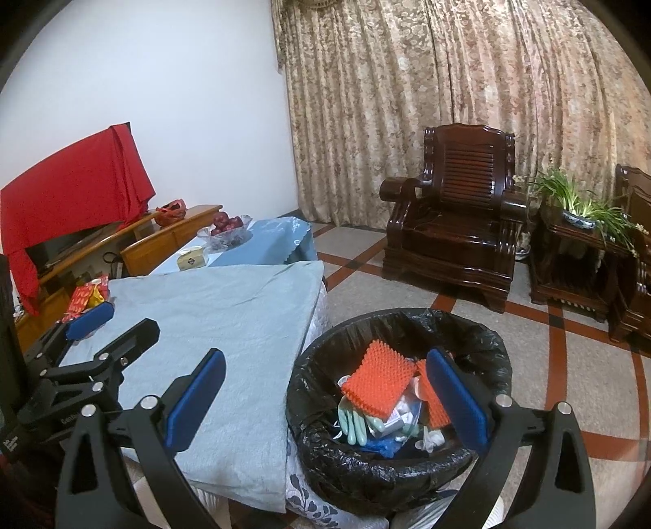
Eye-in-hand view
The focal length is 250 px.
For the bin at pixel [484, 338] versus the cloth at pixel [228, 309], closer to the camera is the bin.
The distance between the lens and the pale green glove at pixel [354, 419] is 1.2 ft.
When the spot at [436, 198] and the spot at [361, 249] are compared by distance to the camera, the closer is the spot at [436, 198].
